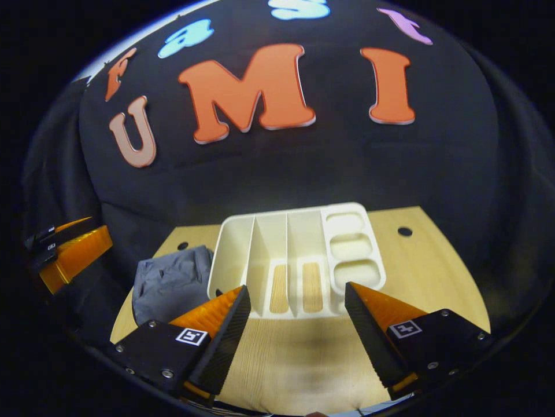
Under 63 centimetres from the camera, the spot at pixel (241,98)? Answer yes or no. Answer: Yes.
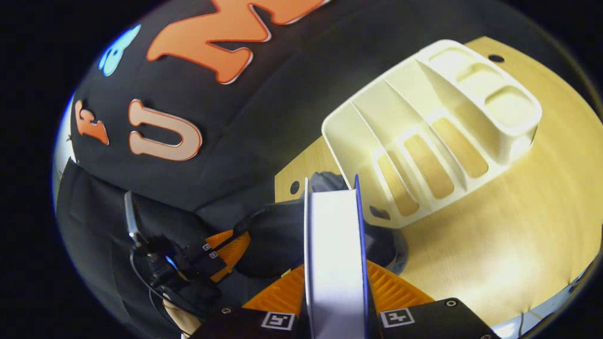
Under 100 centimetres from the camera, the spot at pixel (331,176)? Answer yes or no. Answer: Yes.
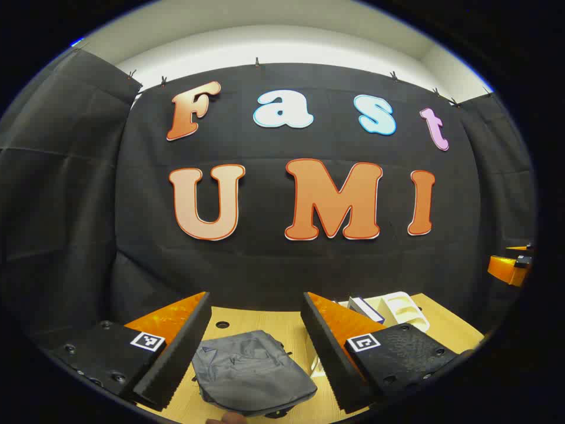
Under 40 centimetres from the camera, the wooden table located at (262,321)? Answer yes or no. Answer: No.
